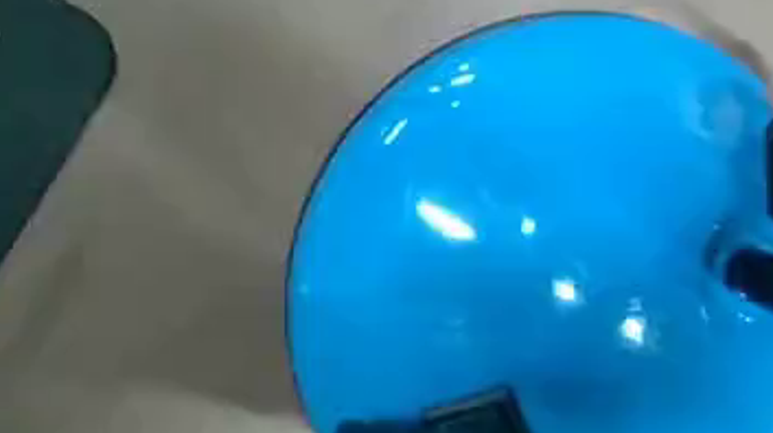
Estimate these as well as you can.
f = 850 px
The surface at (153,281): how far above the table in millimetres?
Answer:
0 mm.
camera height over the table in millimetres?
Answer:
192 mm.
